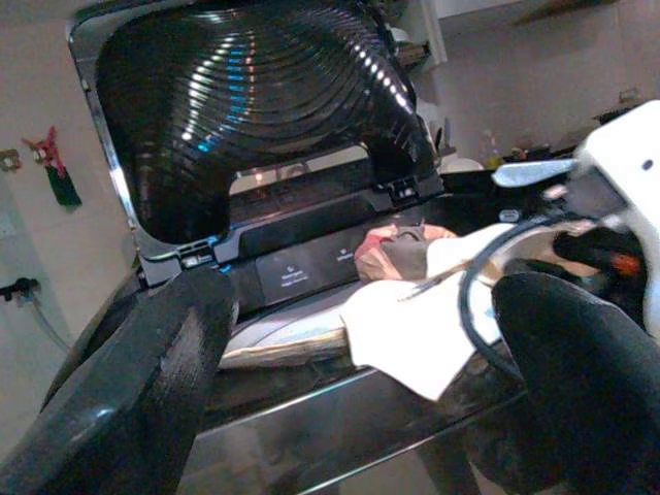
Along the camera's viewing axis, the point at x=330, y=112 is 61 cm out.
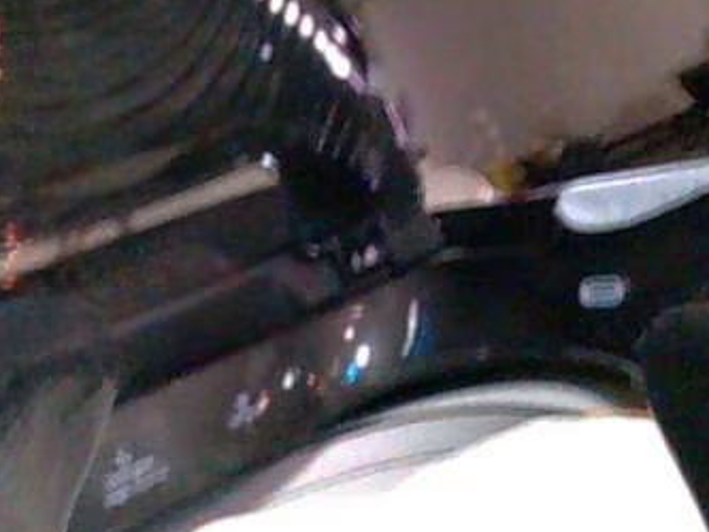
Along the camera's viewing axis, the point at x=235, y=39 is 58 cm out.
